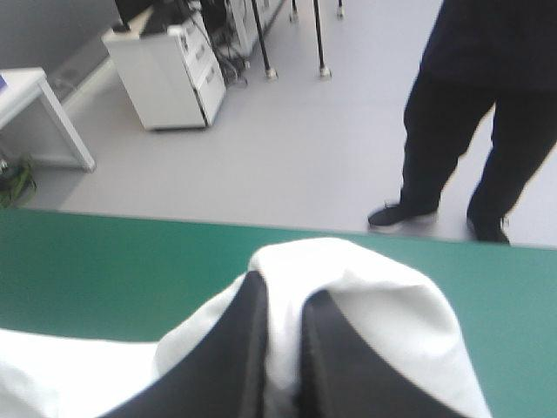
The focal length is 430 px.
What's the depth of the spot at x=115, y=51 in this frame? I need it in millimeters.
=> 2207 millimeters
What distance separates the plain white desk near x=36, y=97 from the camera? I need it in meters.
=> 1.994 meters
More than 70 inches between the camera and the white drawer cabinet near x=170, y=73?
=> yep
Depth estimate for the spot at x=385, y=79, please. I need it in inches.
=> 100.3 inches
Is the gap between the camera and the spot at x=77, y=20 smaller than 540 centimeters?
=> yep
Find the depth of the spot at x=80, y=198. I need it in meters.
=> 2.193 meters
